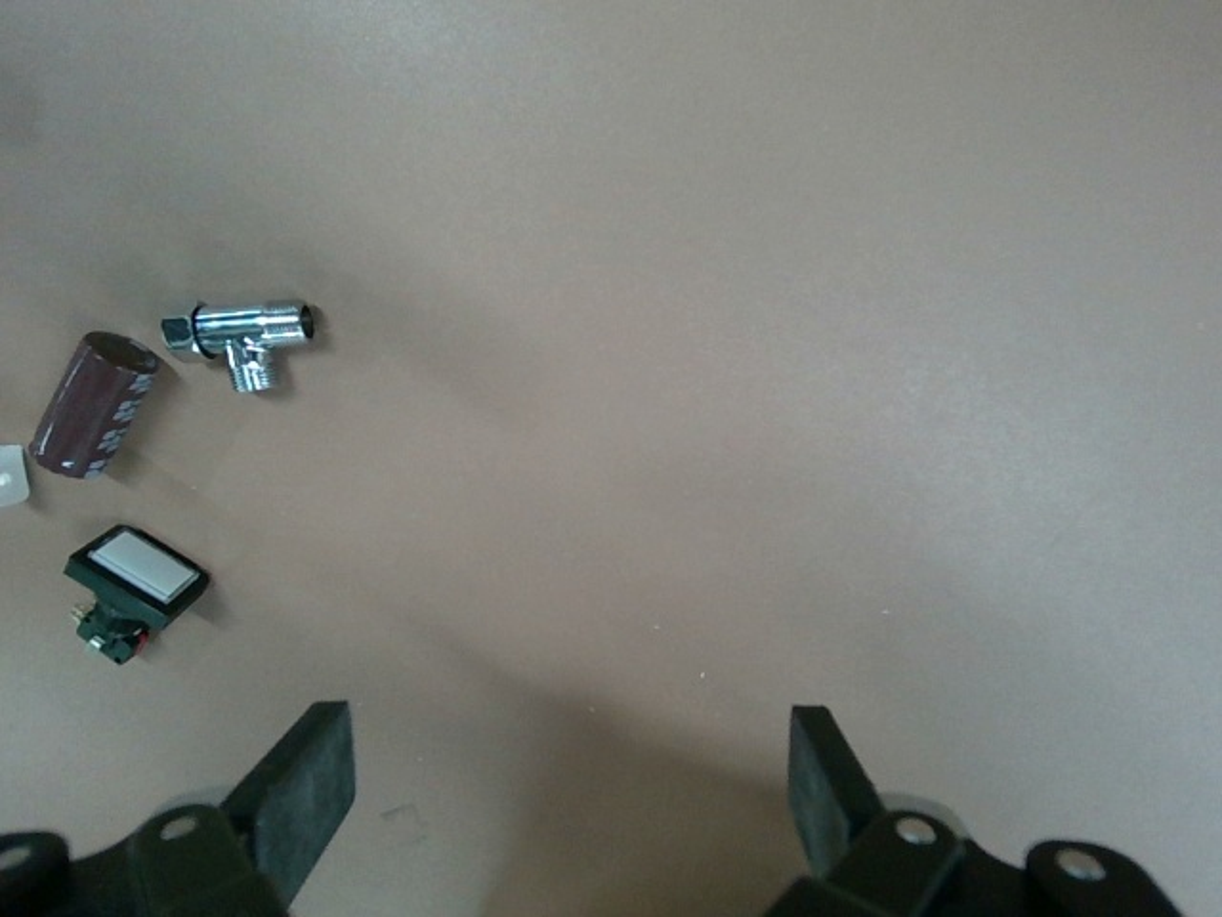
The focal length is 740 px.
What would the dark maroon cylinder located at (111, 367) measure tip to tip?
2.6 inches.
